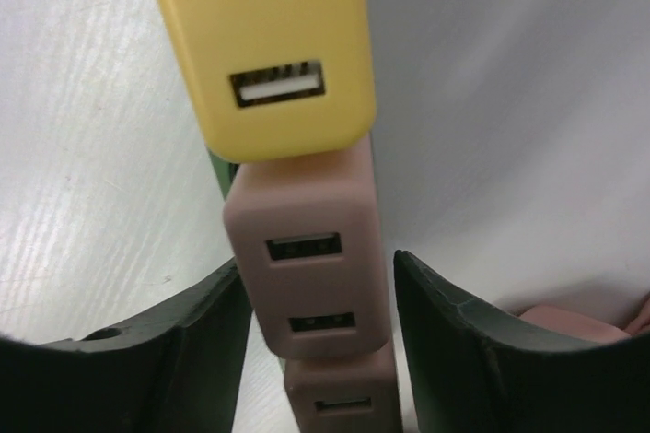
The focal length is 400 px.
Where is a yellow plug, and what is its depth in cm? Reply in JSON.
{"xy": [271, 74], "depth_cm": 5.5}
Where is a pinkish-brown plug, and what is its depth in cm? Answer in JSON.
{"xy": [307, 267], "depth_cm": 6.9}
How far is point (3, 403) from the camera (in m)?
0.039
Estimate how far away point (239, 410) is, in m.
0.223
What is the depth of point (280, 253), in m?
0.069
